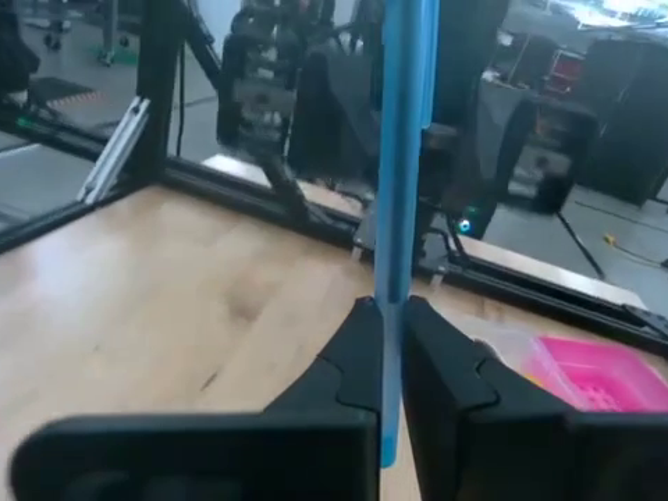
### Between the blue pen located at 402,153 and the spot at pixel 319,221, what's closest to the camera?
blue pen located at 402,153

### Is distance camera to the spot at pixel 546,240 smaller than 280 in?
Yep

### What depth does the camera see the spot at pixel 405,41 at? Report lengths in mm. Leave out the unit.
77

